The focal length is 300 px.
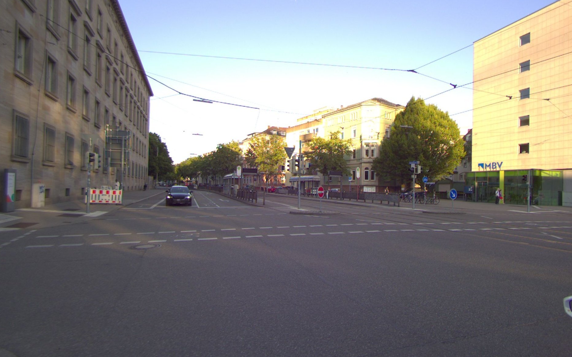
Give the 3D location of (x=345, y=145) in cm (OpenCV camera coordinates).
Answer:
(1145, -609, 5769)

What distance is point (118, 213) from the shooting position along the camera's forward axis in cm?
1544

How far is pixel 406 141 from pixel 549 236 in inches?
1425

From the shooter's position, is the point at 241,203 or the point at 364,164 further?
the point at 364,164

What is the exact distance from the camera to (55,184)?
1990 centimetres

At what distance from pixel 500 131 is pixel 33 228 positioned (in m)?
48.4

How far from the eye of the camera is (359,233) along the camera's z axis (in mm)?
9369

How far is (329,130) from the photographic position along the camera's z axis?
53.8 m

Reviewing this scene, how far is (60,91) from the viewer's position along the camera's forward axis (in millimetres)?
20410

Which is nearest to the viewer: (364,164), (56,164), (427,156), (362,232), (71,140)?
(362,232)

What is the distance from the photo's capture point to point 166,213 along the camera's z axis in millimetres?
15183

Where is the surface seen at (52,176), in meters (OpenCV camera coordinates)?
(-15.06, -0.12, 19.44)

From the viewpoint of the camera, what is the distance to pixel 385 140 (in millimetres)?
47429

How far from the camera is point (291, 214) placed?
1468cm

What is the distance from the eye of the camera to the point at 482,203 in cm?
3051

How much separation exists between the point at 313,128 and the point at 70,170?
50.4 m

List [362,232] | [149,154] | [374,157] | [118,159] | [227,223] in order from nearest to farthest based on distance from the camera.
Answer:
[362,232], [227,223], [118,159], [374,157], [149,154]

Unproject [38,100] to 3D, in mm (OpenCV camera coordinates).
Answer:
(-14294, -4317, 17451)

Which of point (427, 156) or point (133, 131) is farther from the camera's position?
point (133, 131)

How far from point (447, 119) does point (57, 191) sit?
47.4m

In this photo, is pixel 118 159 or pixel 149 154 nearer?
pixel 118 159

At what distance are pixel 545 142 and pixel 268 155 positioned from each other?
53529mm

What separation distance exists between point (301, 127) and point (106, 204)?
2174 inches
